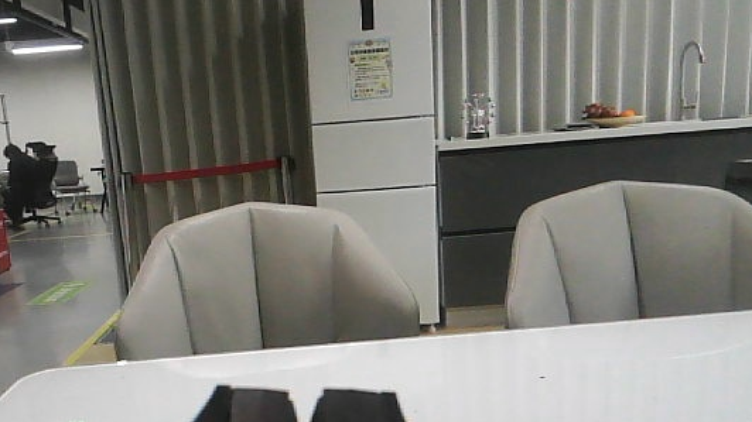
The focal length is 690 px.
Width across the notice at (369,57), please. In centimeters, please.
Close to 19.6 cm.
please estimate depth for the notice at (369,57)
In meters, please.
Roughly 3.215 m.
